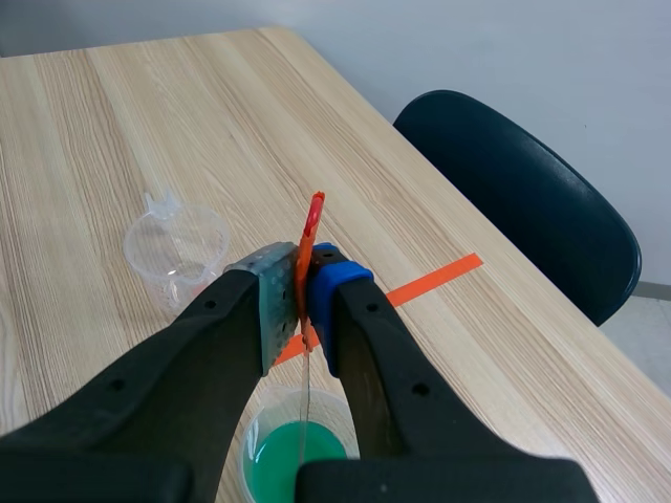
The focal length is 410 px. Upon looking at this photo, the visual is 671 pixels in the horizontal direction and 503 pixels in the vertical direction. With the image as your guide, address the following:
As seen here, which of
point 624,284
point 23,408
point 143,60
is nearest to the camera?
point 23,408

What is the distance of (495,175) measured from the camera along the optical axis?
24.06 inches

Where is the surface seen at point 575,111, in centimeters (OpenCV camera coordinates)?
(54.5, -32.2, 94.8)

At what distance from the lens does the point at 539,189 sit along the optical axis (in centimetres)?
57.4

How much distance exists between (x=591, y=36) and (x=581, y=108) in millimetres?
166

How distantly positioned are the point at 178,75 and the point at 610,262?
0.710 m

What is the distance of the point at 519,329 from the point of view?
47.6 centimetres

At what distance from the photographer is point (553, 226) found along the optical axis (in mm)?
560

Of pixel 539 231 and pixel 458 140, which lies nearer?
pixel 539 231

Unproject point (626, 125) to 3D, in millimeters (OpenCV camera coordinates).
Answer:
(678, -296, 965)

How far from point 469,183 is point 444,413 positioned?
61.5 cm

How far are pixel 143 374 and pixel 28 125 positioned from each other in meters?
0.673

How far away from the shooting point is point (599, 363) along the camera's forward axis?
18.22 inches

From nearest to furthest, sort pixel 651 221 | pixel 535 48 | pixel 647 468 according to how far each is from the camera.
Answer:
pixel 647 468 < pixel 535 48 < pixel 651 221

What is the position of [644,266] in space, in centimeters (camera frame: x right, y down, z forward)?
(100.6, 5.9, 134.6)

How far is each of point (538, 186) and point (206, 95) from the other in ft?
1.744

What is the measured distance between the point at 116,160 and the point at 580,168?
1067 millimetres

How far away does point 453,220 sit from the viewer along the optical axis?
0.573 m

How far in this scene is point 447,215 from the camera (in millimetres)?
577

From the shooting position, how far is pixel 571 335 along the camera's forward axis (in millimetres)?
481

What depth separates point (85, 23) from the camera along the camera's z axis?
841 millimetres

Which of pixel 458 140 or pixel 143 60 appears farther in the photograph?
pixel 143 60

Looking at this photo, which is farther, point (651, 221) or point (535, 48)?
point (651, 221)
